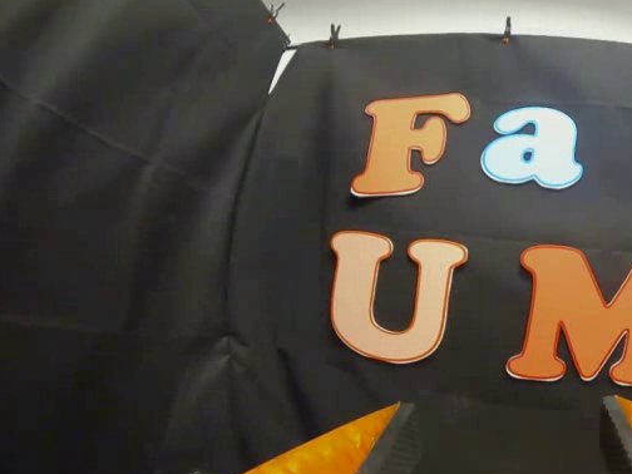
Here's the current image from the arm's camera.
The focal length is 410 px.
- Determine the distance from point (316, 14) to point (187, 342). Report lengths in centimetres. A rough figure will do.
- 225 cm
- How far back from the lens is point (518, 206), in centimetres? A rough figure will do.
- 70 cm
- Okay, how far behind point (414, 300) does point (316, 14) sit, in centimetres? A rough figure will do.
- 143 cm
- Depth estimate for point (542, 443), please. Report lengths in centimetres. A rough figure will do.
- 57 cm
